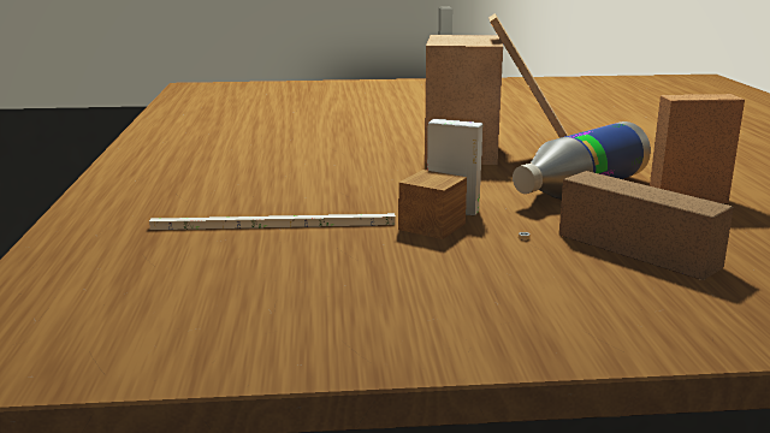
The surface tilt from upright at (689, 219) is 0°.
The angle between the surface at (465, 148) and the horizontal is 90°.
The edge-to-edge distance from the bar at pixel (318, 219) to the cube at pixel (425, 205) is 0.4 in.
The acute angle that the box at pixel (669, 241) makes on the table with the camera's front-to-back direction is 43°.
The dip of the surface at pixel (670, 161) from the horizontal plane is 89°.
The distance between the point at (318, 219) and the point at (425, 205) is 4.4 in.
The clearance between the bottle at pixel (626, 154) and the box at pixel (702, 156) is 1.3 in.
